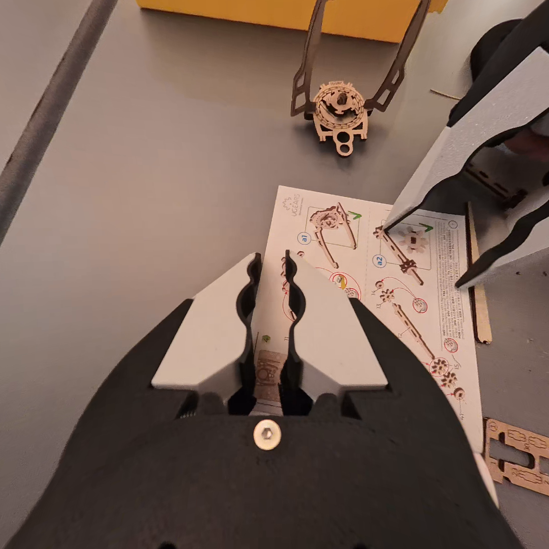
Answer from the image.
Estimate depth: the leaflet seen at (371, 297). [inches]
6 in.

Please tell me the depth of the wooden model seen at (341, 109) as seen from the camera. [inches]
7 in.

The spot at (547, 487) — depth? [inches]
5 in.

